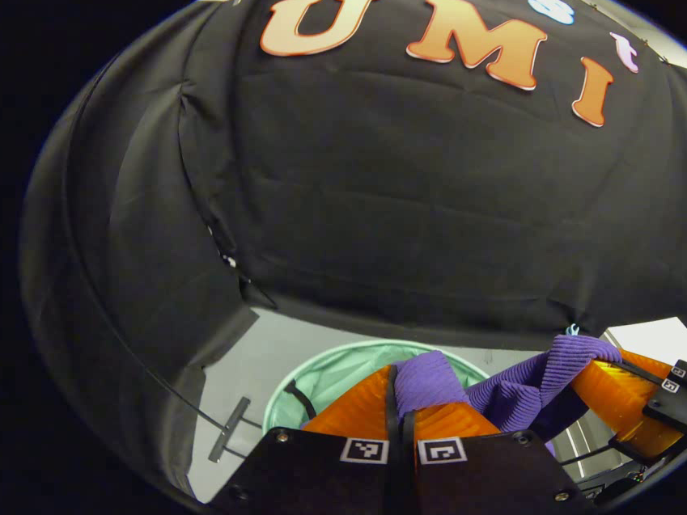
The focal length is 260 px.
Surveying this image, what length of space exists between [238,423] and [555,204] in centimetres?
111.9

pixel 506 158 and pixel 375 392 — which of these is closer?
pixel 375 392

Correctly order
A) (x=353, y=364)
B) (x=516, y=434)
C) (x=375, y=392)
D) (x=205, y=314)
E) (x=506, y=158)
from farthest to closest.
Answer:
(x=205, y=314), (x=506, y=158), (x=353, y=364), (x=375, y=392), (x=516, y=434)

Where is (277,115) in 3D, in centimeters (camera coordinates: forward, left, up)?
(55.8, 19.1, 40.6)

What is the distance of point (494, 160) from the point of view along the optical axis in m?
0.519

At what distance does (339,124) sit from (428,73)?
10.15 inches

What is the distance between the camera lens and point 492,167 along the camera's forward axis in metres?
0.531

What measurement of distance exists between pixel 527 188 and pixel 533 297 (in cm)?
43.6

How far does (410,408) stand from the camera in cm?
9.0

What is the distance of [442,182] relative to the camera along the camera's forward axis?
58.6 cm

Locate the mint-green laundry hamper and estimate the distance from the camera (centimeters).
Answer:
(327, 369), 35.6 centimeters

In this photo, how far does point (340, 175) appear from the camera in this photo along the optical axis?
0.630 meters

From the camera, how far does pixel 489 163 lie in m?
0.528

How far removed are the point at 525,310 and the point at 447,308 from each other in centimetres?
29.4

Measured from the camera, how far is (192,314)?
69.3 cm

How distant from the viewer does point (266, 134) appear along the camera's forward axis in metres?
0.594

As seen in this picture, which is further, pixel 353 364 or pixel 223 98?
pixel 223 98

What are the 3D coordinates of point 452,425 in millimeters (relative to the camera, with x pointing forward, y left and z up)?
(72, -36, -73)

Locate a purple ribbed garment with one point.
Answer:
(521, 386)
